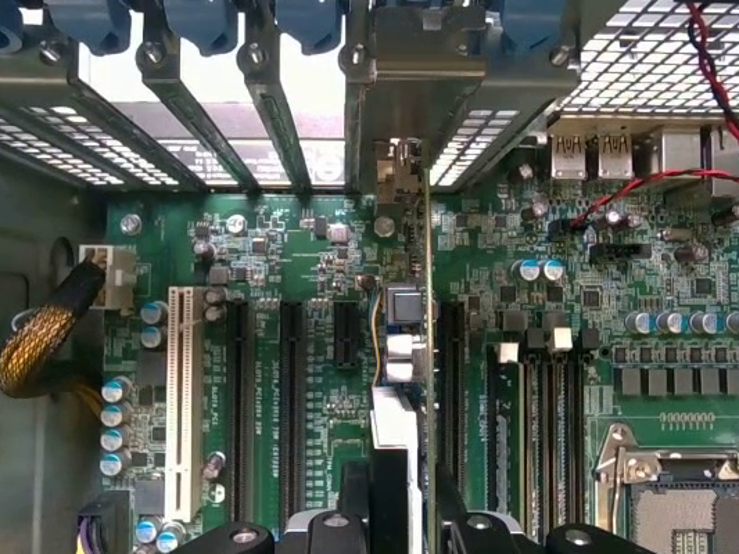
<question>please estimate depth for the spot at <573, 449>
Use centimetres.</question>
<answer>21.5</answer>
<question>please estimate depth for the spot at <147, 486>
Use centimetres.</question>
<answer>20.5</answer>
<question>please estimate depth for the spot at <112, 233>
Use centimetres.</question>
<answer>21.2</answer>
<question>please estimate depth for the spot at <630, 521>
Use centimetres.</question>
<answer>21.4</answer>
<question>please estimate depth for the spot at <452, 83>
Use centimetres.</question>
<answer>11.2</answer>
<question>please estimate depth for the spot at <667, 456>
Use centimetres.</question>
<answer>21.2</answer>
